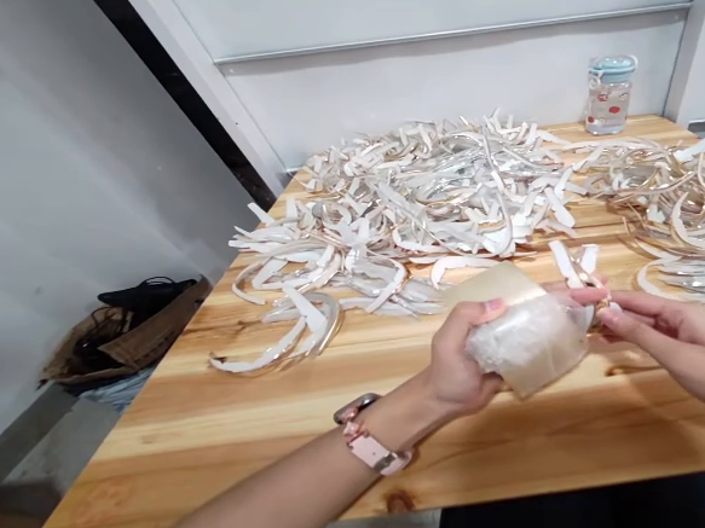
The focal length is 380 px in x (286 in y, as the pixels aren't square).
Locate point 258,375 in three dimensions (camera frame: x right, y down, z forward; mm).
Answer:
(-74, 131, 427)

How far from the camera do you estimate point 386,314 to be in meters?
0.430

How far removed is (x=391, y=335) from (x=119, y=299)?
132.7 cm

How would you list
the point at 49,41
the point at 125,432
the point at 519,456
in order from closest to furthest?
1. the point at 519,456
2. the point at 125,432
3. the point at 49,41

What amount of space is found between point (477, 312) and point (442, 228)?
26.5cm

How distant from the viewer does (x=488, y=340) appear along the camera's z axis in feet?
0.719

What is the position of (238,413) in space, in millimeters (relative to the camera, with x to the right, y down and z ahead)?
(-82, 161, 400)

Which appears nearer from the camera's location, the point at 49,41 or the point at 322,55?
the point at 322,55

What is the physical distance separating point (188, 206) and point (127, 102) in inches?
16.35

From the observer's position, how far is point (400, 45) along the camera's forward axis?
65.4cm

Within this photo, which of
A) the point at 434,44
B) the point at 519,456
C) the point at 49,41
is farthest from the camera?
the point at 49,41

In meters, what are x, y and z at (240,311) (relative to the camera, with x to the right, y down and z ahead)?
(-0.111, 0.065, 0.506)

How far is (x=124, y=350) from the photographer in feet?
4.336

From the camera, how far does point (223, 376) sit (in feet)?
1.449

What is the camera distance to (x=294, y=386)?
15.78 inches

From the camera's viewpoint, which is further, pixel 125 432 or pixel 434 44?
pixel 434 44

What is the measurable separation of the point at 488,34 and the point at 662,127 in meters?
0.431

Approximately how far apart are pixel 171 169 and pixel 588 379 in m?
1.373

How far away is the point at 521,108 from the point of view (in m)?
0.682

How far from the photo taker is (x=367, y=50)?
67.3cm

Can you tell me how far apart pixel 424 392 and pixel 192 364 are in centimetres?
27.7

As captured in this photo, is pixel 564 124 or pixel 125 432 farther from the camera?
pixel 564 124

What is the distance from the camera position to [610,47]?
0.542 m
